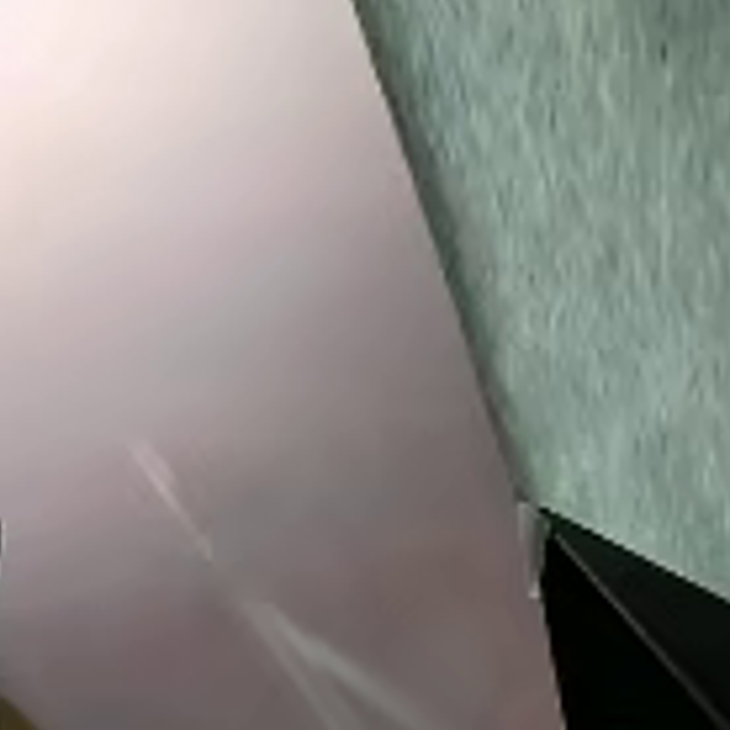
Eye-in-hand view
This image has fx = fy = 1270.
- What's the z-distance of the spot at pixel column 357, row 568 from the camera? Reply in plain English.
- Estimated at 296 mm.
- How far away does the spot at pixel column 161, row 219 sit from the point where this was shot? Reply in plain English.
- About 246 mm.
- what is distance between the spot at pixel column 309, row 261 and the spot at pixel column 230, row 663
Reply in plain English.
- 96 mm
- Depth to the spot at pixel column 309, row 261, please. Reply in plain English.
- 264 mm from the camera.
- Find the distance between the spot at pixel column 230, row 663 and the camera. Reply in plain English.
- Somewhere near 289 mm.
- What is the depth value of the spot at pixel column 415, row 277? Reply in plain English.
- 276 mm from the camera.
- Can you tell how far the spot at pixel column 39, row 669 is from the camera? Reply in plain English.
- About 268 mm from the camera.
